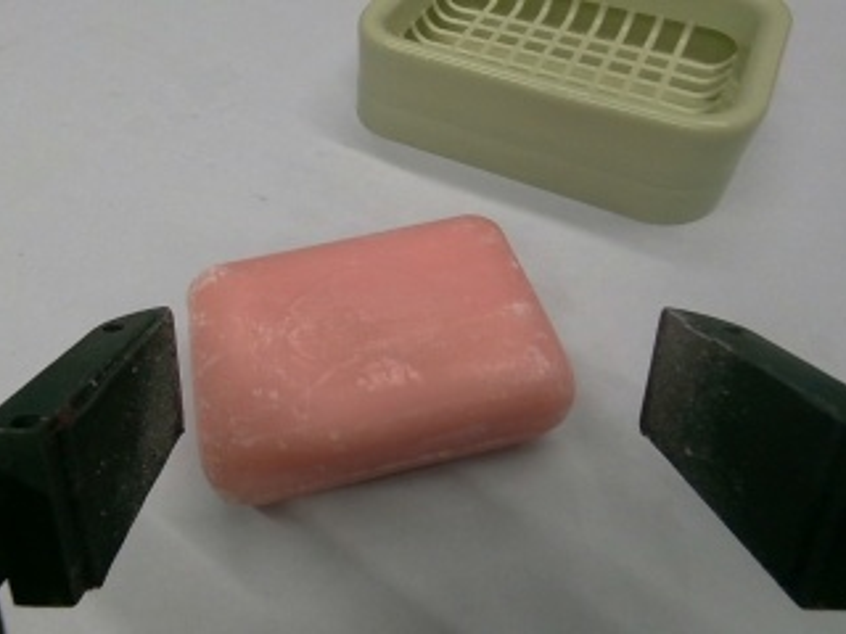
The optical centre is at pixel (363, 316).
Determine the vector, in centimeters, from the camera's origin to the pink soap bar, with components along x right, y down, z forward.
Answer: (0.4, 1.0, 11.4)
